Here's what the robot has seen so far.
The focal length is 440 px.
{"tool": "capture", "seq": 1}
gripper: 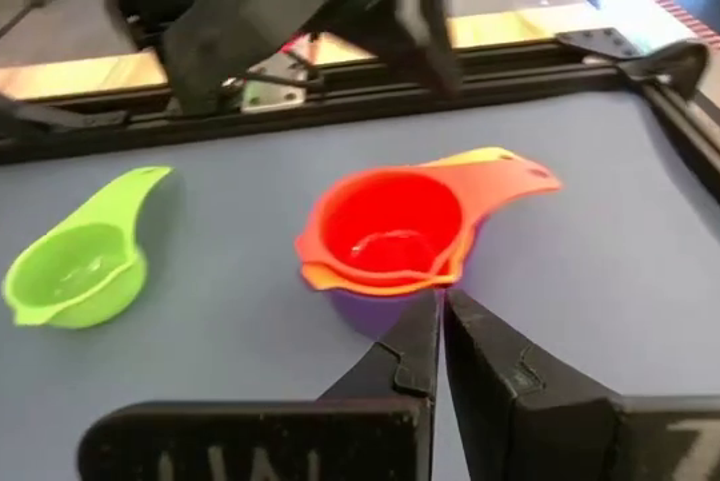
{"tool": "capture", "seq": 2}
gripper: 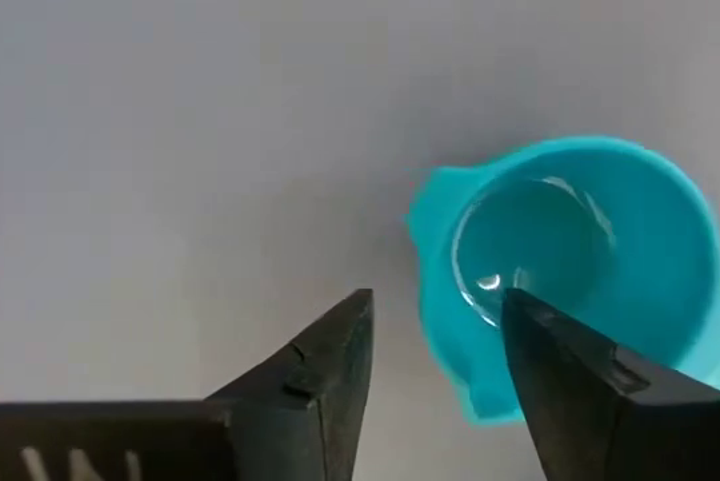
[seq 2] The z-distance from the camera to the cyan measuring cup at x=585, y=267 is 141 millimetres.
